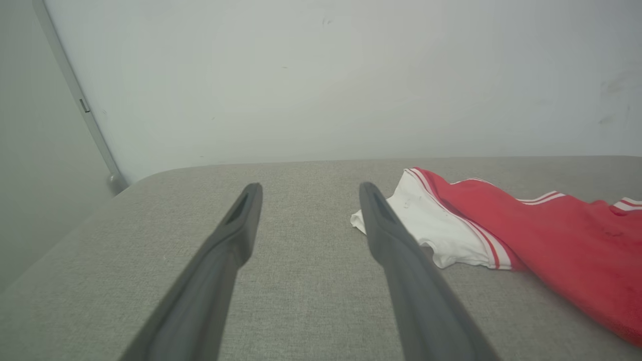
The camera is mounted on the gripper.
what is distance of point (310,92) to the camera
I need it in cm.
61.8 centimetres
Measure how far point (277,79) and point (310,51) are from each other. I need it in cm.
10.6 centimetres
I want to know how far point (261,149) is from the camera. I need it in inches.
27.6 inches
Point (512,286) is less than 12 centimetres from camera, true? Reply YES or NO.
NO
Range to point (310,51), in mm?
573 millimetres
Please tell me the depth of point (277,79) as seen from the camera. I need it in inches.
23.9 inches
